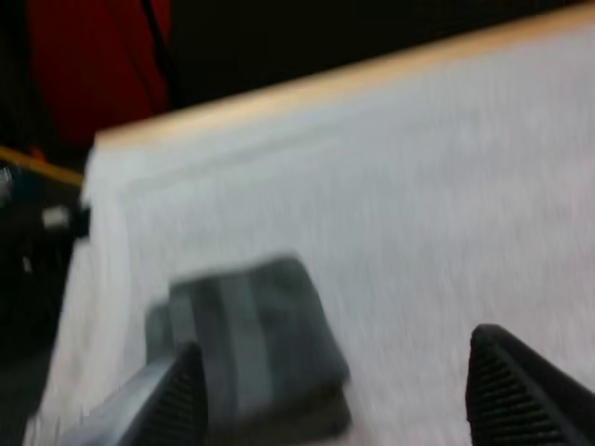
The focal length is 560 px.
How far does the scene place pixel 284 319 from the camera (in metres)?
0.44

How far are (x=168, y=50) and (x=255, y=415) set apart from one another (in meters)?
0.99

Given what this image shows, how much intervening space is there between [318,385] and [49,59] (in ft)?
3.55

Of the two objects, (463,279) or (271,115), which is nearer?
(463,279)

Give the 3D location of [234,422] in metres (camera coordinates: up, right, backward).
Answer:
(-0.129, -0.051, -0.389)

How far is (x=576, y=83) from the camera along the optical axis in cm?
65.8

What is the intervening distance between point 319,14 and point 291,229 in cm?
69.8

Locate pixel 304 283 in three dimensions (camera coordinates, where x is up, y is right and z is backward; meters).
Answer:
(-0.041, -0.004, -0.462)

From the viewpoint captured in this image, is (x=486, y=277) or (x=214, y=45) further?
(x=214, y=45)

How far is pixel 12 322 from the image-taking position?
551 millimetres

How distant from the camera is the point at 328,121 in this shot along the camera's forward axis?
70.2 centimetres

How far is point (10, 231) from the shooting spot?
0.66 meters

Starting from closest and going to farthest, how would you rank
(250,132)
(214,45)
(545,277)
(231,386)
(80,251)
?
(231,386), (545,277), (80,251), (250,132), (214,45)

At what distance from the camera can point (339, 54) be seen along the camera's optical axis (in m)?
1.17

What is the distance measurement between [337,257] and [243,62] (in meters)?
0.79

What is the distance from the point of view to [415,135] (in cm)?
64.7

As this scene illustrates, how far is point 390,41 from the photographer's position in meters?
1.13

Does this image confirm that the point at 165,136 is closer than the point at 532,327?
No

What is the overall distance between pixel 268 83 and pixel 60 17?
1.409 ft

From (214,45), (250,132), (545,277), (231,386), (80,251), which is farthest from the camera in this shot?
(214,45)

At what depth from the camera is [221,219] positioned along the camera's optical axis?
605 millimetres

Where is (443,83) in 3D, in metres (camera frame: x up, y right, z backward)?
(0.188, 0.168, -0.711)

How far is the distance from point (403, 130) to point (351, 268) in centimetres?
21.7
